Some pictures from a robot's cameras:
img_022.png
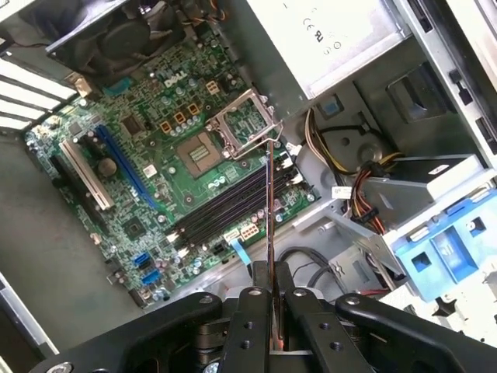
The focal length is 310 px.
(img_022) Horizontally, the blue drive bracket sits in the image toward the right.
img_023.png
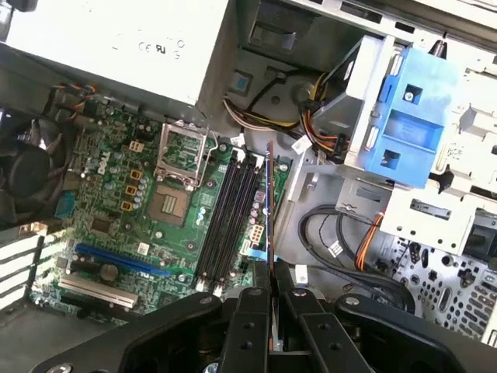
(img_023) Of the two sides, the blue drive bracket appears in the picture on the right.
